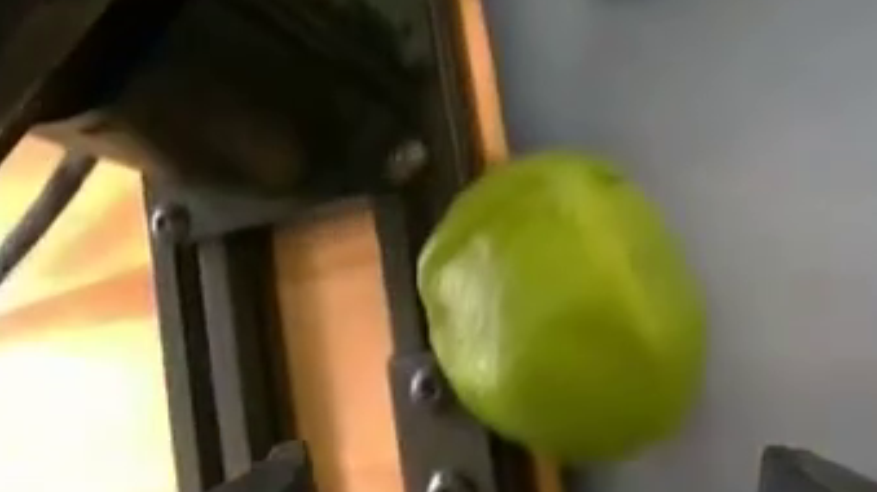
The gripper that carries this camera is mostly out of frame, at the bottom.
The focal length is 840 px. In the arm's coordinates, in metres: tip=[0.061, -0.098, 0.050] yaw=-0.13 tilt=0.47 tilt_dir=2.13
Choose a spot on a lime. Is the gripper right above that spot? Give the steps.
Lime: pixel (562, 306)
Where the gripper would land: (584, 452)
Offset right in the image ≈ -0.002 m
Offset up in the image ≈ 0.024 m
Image right, in the arm's axes = (cos(yaw), sin(yaw)) = (cos(-0.13), sin(-0.13)) = (0.992, -0.130)
Image up, in the arm's axes = (-sin(yaw), cos(yaw)) = (0.130, 0.992)
Move = offset right × image right + offset up × image up = -0.002 × (0.992, -0.130) + 0.024 × (0.130, 0.992) = (0.001, 0.024) m
Goal = tip + move = (0.061, -0.098) + (0.001, 0.024) = (0.062, -0.074) m
Length of the move = √(0.001² + 0.024²) = 0.024 m
Lined up (within 0.02 m)? 0.024 ≥ 0.02, so no
